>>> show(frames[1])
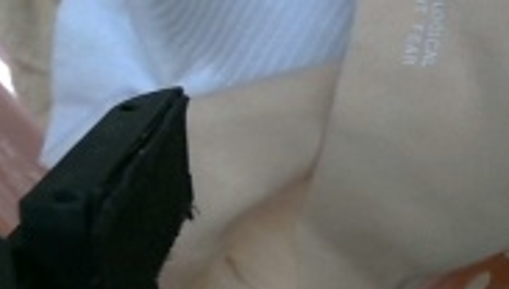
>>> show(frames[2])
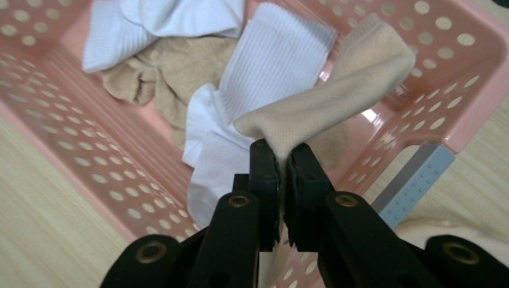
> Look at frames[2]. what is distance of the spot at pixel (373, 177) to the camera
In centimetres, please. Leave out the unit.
16.2
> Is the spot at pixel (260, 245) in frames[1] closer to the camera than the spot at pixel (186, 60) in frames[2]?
yes
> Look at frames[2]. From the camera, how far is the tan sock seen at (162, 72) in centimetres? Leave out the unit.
20.7
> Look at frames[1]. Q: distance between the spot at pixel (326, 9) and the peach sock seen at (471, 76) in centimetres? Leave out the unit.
4.6
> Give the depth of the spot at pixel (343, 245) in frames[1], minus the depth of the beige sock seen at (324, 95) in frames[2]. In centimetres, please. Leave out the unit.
3.2
